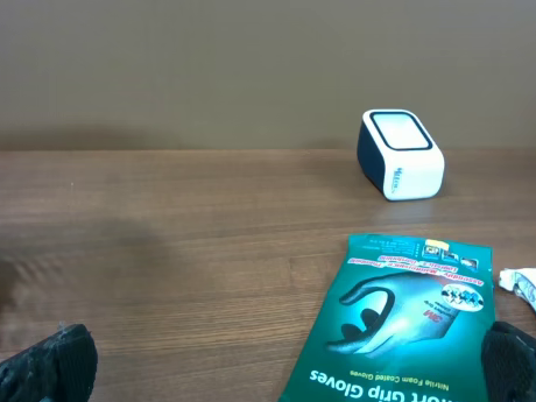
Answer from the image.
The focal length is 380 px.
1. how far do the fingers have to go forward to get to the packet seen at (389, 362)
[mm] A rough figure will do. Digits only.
116
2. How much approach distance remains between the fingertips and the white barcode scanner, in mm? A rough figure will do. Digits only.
392
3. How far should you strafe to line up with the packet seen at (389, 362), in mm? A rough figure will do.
right by 67
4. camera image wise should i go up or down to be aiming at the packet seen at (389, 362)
down
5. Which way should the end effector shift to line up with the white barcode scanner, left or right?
right
